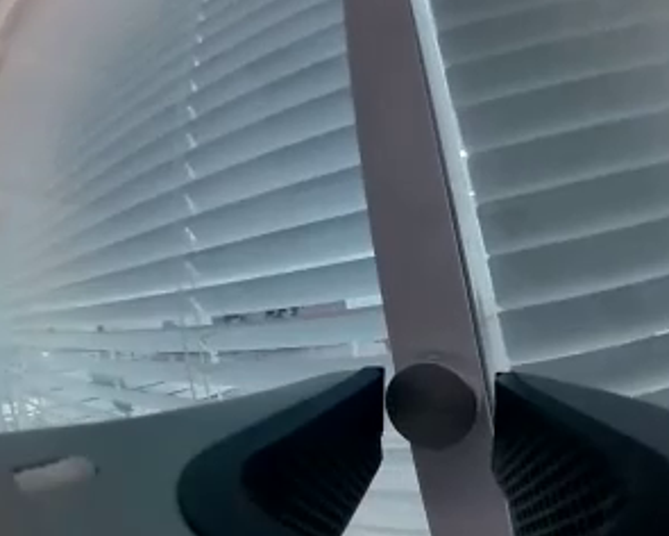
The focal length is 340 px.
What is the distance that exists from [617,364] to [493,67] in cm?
16.1

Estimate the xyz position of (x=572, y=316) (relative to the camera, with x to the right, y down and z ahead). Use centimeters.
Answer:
(10.4, 2.6, 13.1)

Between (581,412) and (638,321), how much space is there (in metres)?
0.100

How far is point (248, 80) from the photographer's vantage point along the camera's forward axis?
0.235 metres

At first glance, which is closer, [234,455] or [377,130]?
[234,455]

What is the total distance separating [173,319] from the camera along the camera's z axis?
277 millimetres

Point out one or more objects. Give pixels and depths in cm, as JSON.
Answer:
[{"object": "single wand", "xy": [402, 137], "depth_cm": 11.3}]

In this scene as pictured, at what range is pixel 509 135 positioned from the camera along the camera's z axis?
0.140 m

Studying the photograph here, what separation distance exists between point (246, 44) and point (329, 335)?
220mm

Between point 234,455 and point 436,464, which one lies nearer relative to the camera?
point 234,455

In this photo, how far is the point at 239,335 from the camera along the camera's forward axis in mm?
242

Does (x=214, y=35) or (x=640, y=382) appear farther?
(x=214, y=35)

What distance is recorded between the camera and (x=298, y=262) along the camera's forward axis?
0.212m

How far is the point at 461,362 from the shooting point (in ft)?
0.347

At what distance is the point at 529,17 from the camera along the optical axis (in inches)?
5.10

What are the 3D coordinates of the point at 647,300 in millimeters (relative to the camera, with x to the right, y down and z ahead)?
(136, 21, 113)

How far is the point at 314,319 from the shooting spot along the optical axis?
211 millimetres
